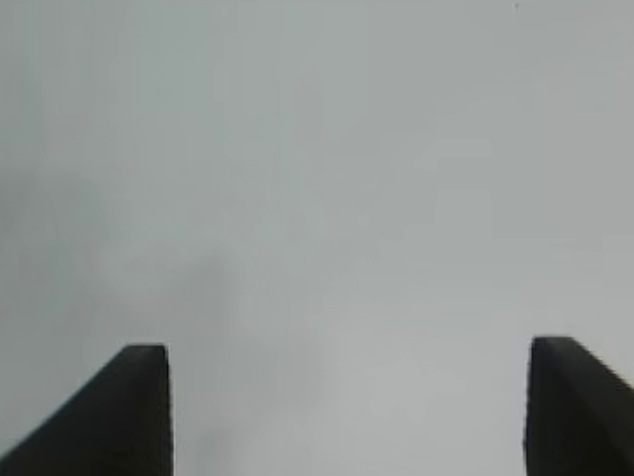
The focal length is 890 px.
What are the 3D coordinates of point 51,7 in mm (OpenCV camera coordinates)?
(-143, -124, 475)

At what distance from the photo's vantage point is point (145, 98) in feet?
1.42

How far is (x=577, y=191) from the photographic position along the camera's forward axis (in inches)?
15.19

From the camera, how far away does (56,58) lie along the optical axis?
1.483ft

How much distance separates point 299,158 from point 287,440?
133mm

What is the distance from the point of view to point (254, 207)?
391 millimetres

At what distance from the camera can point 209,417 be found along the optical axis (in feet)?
1.11

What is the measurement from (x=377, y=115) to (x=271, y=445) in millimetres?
166

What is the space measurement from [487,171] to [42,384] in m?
0.21

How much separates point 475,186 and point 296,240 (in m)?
0.08

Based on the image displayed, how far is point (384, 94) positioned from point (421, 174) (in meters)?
0.05

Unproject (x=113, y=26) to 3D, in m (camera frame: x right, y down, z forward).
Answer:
(-0.107, -0.111, 0.464)

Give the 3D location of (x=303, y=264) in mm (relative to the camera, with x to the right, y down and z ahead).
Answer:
(-6, 11, 373)

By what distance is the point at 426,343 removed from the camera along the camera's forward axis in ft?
1.14

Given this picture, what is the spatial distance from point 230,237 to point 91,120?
0.10 m

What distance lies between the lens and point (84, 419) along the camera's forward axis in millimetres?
97

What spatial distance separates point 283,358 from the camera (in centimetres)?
34.8

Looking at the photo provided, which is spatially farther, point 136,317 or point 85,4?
point 85,4

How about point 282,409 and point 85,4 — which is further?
point 85,4

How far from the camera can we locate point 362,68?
0.44 meters
